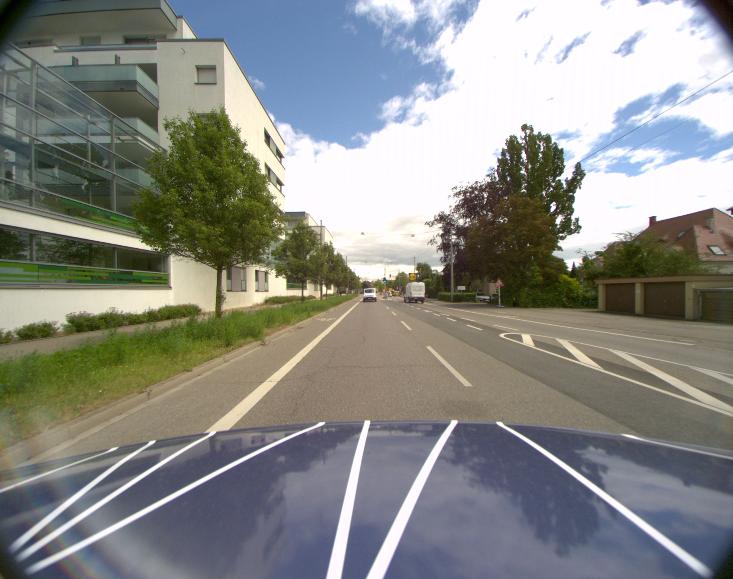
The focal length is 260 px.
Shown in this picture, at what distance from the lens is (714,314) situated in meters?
14.0

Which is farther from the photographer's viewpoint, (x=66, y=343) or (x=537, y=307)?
(x=537, y=307)

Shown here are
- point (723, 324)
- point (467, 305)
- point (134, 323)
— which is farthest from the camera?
point (467, 305)

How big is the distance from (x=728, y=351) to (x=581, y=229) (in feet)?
129

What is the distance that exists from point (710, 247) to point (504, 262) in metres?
26.9

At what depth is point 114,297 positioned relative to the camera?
40.2ft

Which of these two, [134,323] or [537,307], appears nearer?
[134,323]

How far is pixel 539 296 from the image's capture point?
23.4 meters

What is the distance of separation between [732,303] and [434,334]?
18.4 m

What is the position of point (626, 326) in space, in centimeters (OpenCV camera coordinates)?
(1383, 181, 1374)

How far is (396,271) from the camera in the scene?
49.1m

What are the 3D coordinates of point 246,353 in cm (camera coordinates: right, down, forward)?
(-331, 166, 701)

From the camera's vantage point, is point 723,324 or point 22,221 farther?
point 723,324

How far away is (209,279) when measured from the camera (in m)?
19.5

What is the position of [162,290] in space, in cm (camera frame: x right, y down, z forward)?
(-1199, -9, 1499)

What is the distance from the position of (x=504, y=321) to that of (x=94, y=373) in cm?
1819

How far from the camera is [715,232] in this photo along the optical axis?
3060 cm

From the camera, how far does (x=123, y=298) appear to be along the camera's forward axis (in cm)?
1275

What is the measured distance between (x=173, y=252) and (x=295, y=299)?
2728cm

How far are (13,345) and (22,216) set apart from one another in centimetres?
464

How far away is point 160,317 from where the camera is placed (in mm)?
12980

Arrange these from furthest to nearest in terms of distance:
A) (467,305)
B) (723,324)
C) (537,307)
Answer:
(467,305) > (537,307) > (723,324)

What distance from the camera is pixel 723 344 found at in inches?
348
